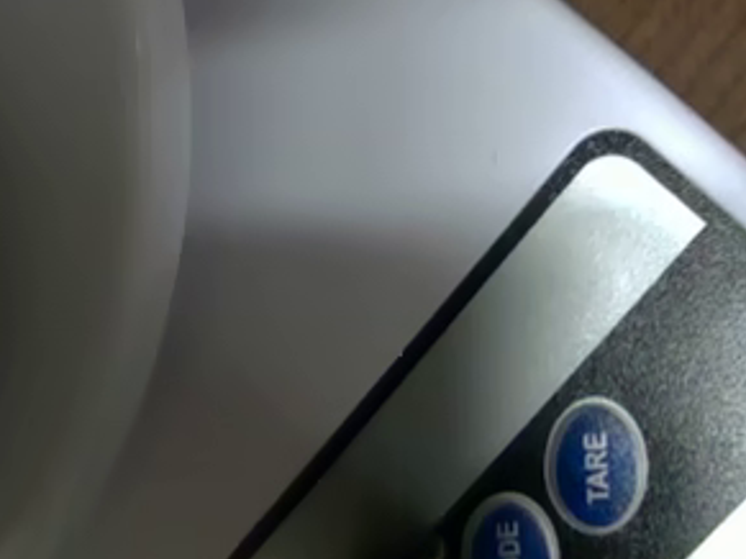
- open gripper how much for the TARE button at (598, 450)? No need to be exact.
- 1 centimeter
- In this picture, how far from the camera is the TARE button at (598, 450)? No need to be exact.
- 9 centimeters
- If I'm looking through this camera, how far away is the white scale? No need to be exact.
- 9 centimeters
